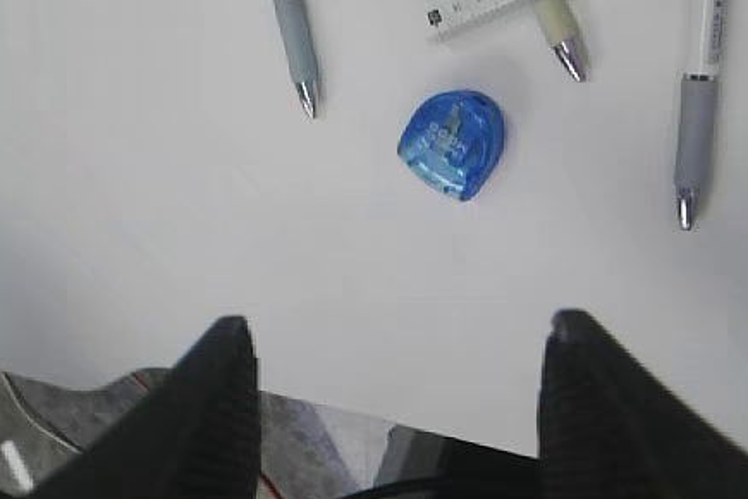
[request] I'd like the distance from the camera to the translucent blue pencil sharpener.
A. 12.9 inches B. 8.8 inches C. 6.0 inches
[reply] A.
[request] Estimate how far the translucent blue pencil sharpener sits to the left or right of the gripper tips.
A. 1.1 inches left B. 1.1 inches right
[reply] B.
